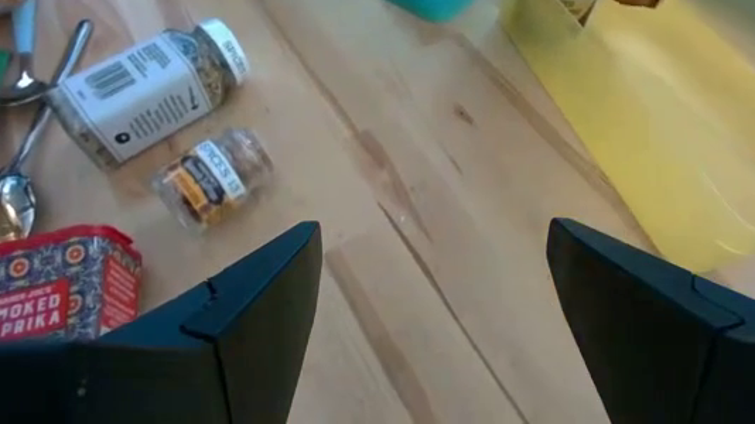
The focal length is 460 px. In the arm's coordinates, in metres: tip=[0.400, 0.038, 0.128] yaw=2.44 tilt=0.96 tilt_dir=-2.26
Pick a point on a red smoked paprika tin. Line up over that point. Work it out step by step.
Red smoked paprika tin: at (47, 284)
Spot straight below the gripper: (429, 367)
Gap right in the image ≈ -0.163 m
Gap up in the image ≈ 0.021 m
Image right, in the arm's axes = (cos(yaw), sin(yaw)) = (cos(2.44), sin(2.44)) = (-0.764, 0.645)
Image up, in the arm's axes = (-sin(yaw), cos(yaw)) = (-0.645, -0.764)
Move = gap right · image right + gap up · image up = -0.163 · (-0.764, 0.645) + 0.021 · (-0.645, -0.764) = (0.111, -0.121) m
Target = tip + move = (0.400, 0.038) + (0.111, -0.121) = (0.511, -0.083) m
Distance to move = √(0.111² + (-0.121)²) = 0.164 m
Already lined up (within 0.02 m)? 0.164 ≥ 0.02, so no
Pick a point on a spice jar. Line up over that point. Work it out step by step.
Spice jar: at (208, 181)
Spot straight below the gripper: (429, 367)
Gap right in the image ≈ -0.111 m
Gap up in the image ≈ 0.079 m
Image right, in the arm's axes = (cos(yaw), sin(yaw)) = (cos(2.44), sin(2.44)) = (-0.764, 0.645)
Image up, in the arm's axes = (-sin(yaw), cos(yaw)) = (-0.645, -0.764)
Move = gap right · image right + gap up · image up = -0.111 · (-0.764, 0.645) + 0.079 · (-0.645, -0.764) = (0.034, -0.132) m
Target = tip + move = (0.400, 0.038) + (0.034, -0.132) = (0.434, -0.094) m
Distance to move = √(0.034² + (-0.132)²) = 0.136 m
Already lined up (within 0.02 m)? 0.136 ≥ 0.02, so no
